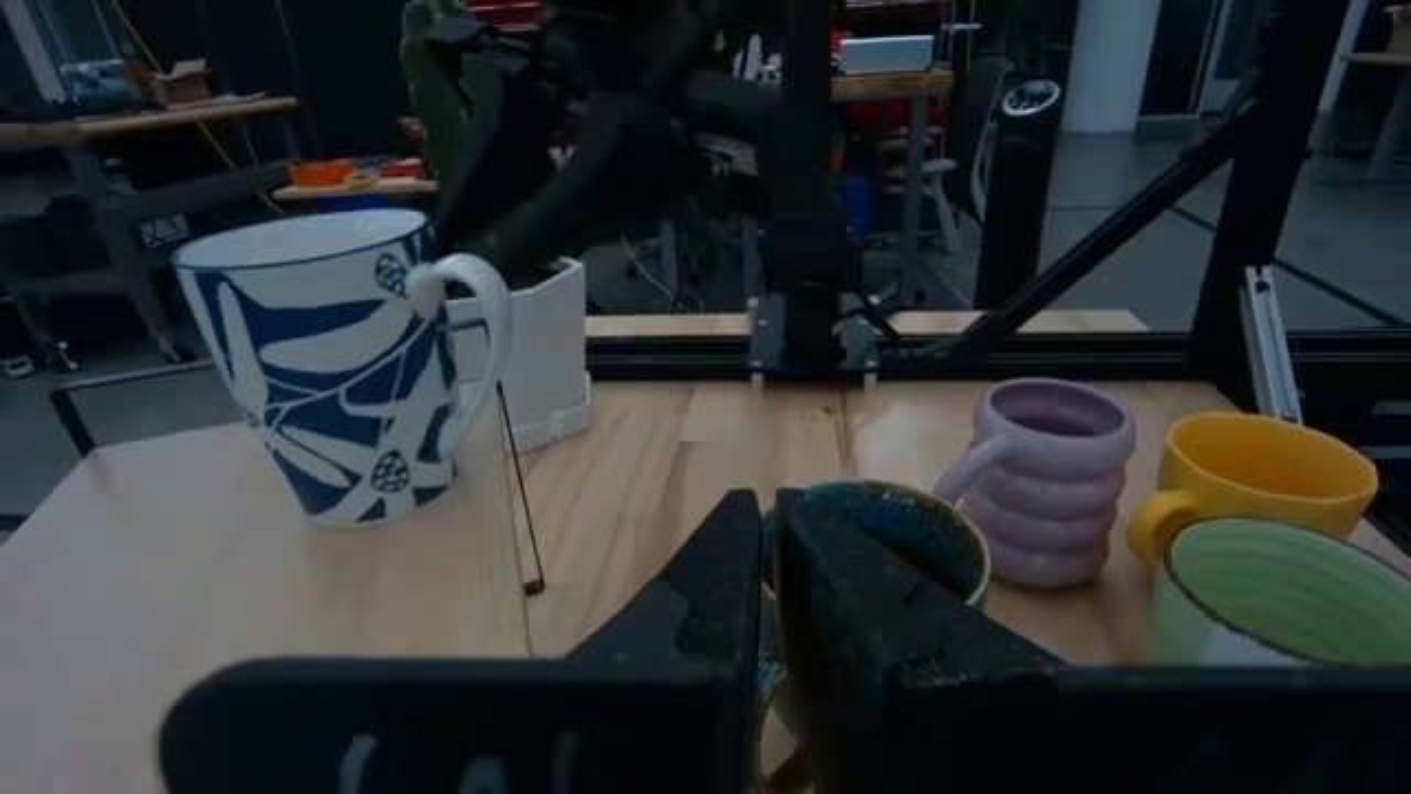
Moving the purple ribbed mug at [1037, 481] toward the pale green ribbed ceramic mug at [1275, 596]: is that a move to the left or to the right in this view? Right.
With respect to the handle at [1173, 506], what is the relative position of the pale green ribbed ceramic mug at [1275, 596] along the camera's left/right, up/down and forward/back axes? Right: 0.9 cm, then down: 3.1 cm, then back: 5.4 cm.
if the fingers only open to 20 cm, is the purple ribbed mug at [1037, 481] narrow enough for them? Yep.
